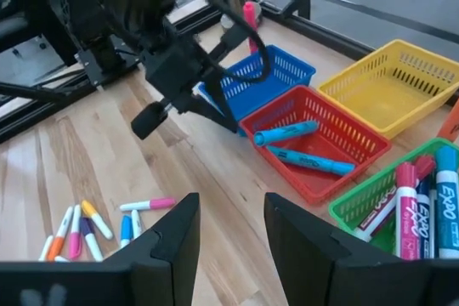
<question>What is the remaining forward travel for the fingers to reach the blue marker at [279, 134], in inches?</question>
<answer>10.2 in in the pointing direction.</answer>
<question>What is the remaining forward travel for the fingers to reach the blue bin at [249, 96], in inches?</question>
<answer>15.6 in in the pointing direction.</answer>
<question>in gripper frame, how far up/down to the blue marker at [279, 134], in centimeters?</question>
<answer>Move the gripper 5.0 cm down.</answer>
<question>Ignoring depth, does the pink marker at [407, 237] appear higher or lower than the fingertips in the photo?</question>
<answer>The pink marker at [407, 237] is lower in the photo.</answer>
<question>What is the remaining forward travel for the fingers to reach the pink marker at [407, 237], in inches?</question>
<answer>4.4 in in the pointing direction.</answer>
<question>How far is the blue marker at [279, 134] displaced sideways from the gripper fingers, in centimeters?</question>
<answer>8.7 cm to the right, roughly.</answer>
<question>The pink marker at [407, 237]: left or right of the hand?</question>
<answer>right</answer>
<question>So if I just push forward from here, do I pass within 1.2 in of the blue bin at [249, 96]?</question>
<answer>No</answer>
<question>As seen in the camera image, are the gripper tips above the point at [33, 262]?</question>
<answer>Yes.</answer>
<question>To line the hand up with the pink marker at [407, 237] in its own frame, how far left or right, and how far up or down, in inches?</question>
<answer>You'd move 6.8 in to the right and 4.1 in down.</answer>
